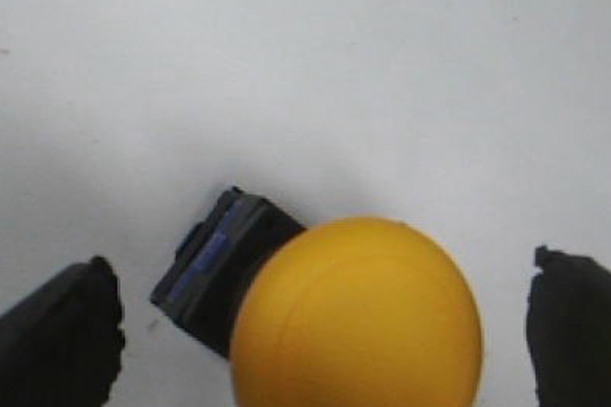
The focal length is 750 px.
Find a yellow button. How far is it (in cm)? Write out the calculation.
Position in the image: (355, 350)
Edges: (236, 396), (479, 315)
Apparent size = √((479 − 236)² + (396 − 315)²) = 256 px
Real size ≈ 3.9 cm
Distance = focal length × real size / apparent size = 750 × 3.9 / 256 = 11.4 cm
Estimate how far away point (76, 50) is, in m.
0.172
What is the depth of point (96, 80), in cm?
17.3
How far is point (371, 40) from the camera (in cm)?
19.7
